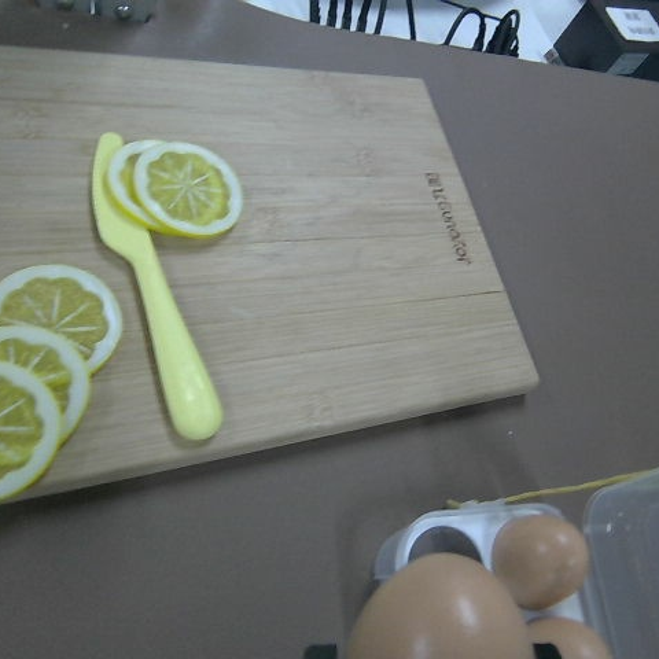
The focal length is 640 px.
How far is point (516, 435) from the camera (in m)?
0.384
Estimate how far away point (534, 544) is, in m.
0.299
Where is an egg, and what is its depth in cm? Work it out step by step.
Position in the image: (442, 607)
Edges: (365, 606), (515, 606)
Span in the image = 515 - 365 = 150 px
Physical span: about 3.7 cm
Distance = focal length * physical span / span in the image = 640 * 3.7 / 150 = 15.8 cm
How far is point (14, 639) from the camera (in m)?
0.247
